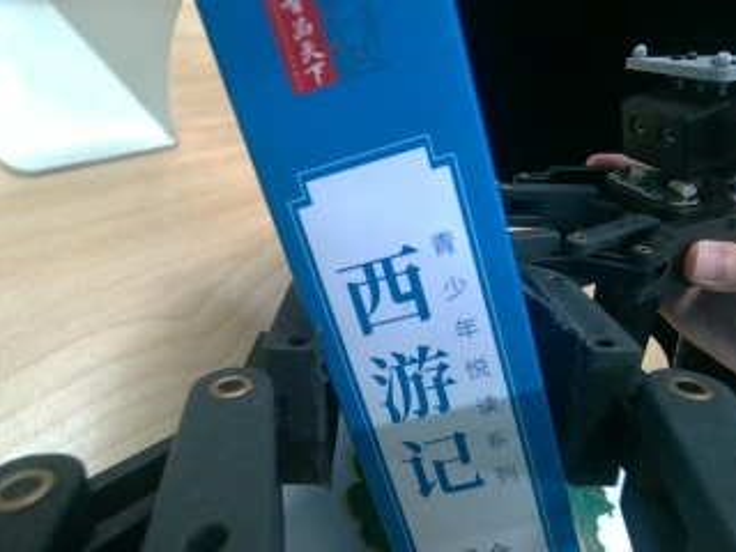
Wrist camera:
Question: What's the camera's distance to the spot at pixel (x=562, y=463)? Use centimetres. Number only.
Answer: 8.0

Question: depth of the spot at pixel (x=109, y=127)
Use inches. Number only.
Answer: 10.3

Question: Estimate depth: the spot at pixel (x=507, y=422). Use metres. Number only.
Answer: 0.078

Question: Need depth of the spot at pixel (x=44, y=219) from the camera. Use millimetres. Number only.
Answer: 213

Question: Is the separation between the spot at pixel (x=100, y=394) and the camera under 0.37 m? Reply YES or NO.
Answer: YES

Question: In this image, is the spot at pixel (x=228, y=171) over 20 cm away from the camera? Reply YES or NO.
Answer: YES

